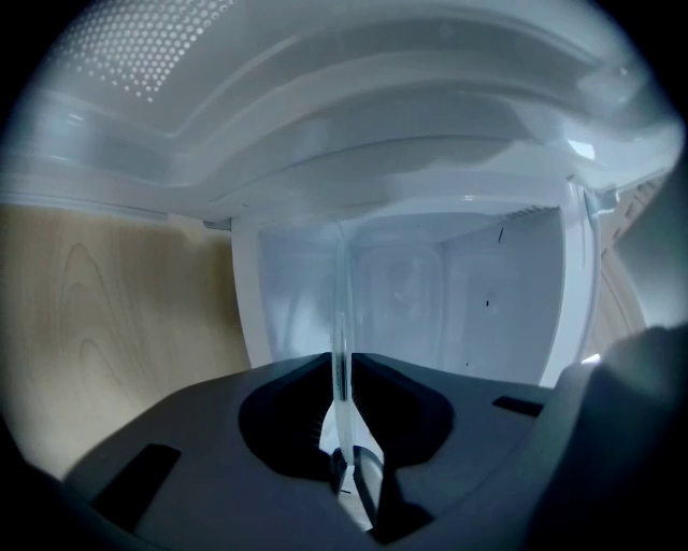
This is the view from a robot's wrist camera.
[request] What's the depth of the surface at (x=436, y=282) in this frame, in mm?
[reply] The depth is 290 millimeters.
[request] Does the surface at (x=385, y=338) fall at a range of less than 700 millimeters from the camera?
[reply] Yes.
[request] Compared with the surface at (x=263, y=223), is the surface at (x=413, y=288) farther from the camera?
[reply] Yes.
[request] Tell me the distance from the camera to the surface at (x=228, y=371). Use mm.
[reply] It's about 112 millimeters away.
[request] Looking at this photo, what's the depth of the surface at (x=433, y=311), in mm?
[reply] Looks like 304 millimeters.
